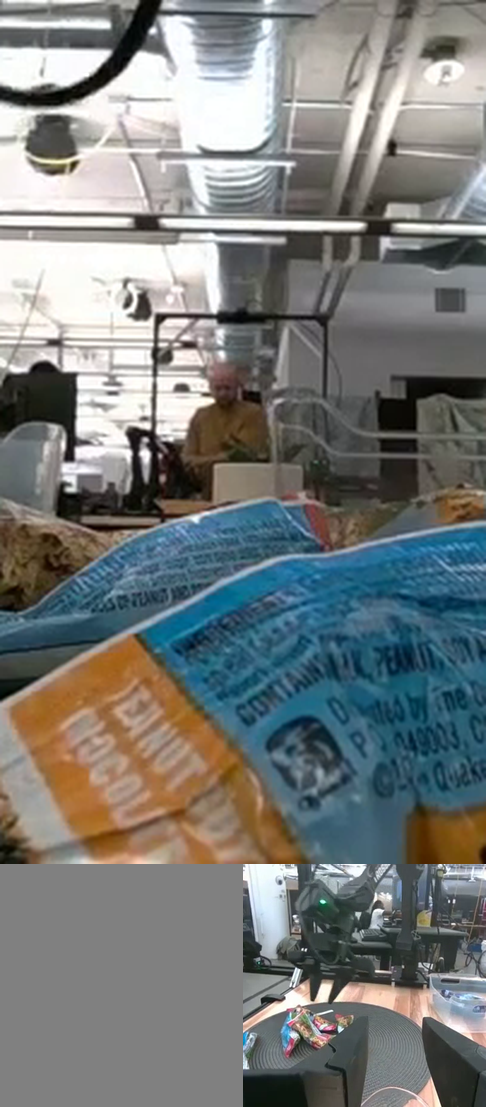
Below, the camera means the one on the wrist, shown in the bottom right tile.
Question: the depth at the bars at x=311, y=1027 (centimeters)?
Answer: 43.5cm

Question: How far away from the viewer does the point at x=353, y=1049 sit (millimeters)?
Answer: 70mm

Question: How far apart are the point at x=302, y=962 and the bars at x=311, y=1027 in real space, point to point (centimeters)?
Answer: 13.8cm

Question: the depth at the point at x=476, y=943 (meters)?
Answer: 3.708m

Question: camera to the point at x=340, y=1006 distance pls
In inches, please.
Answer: 22.9in

